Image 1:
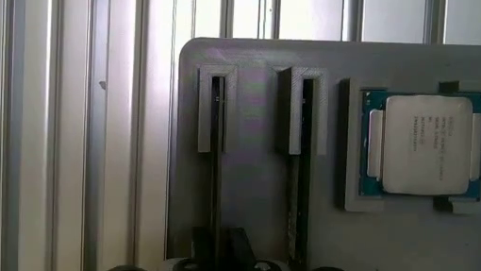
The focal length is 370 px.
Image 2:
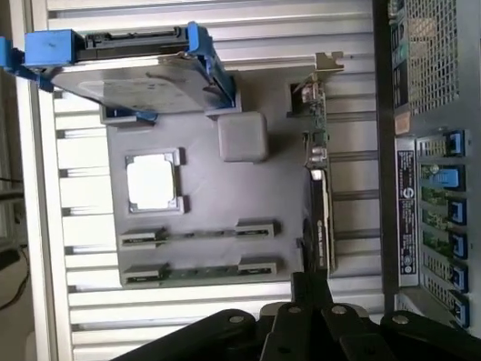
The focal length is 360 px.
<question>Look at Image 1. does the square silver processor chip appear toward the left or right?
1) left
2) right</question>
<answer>2</answer>
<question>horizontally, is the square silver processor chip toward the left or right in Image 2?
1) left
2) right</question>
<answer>1</answer>
